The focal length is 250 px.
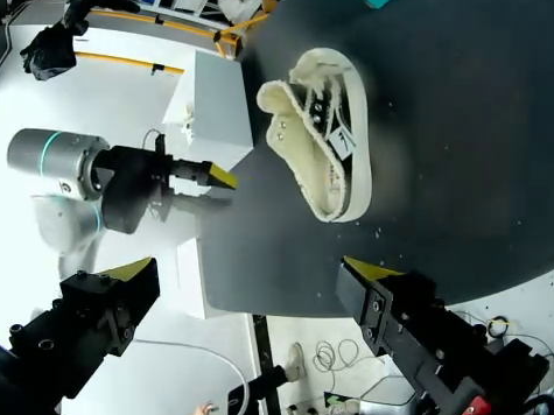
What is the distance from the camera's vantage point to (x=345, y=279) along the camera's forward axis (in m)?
0.102

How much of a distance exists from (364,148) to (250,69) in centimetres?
42.6

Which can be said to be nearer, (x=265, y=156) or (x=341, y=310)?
(x=341, y=310)

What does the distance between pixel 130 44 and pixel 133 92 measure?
0.523m

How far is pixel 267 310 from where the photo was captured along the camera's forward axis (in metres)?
0.481

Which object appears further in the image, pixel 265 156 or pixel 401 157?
pixel 265 156

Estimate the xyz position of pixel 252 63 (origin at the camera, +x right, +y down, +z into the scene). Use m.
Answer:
(-0.057, -0.368, 0.554)

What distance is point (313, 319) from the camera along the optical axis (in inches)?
53.86

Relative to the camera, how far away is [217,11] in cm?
197.6

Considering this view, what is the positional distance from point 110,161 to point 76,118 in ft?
5.544

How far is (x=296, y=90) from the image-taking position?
284 millimetres

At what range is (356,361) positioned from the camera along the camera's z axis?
1083 mm

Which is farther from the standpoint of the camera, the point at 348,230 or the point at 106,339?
the point at 348,230

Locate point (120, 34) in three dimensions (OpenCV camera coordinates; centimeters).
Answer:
(-135.5, -150.1, 143.5)

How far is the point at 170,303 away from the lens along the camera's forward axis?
144.2 centimetres

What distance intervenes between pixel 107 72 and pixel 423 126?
2.168 m

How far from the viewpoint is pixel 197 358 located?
1422 millimetres
